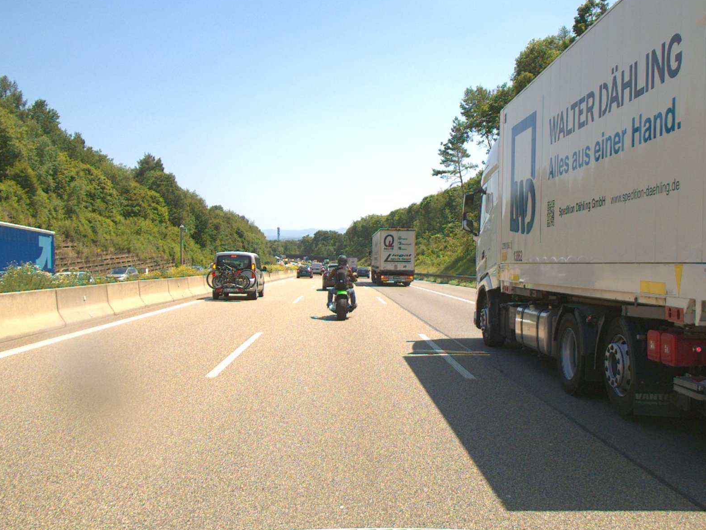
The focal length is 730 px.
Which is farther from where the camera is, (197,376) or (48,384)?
(197,376)

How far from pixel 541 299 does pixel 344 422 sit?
15.7ft

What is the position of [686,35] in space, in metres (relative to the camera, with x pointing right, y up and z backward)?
(2.70, 1.76, -5.83)

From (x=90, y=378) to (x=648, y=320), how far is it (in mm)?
6743

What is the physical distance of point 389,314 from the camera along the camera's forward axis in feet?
70.6

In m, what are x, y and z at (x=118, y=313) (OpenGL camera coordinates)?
(-6.41, -1.25, -19.89)

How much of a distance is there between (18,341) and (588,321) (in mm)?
10337

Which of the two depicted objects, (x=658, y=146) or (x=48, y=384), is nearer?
(x=658, y=146)

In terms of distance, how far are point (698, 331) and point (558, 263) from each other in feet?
10.7

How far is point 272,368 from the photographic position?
10.4 meters

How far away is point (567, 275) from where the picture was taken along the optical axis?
876 cm

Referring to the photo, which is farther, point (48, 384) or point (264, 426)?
point (48, 384)

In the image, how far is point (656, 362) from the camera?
635cm

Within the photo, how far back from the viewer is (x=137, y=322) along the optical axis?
58.1 ft

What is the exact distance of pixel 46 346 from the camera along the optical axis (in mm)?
12865

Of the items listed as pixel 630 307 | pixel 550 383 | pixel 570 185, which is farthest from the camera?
pixel 550 383

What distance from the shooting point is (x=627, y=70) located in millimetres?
6977

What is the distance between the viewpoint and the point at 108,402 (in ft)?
25.5

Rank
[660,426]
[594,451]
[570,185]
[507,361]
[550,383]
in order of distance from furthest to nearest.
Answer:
[507,361]
[550,383]
[570,185]
[660,426]
[594,451]

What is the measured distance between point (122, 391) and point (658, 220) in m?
6.00

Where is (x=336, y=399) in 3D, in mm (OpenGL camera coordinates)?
(-180, -1416, -8026)

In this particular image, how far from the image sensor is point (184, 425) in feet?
21.9

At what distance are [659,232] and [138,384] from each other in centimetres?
609
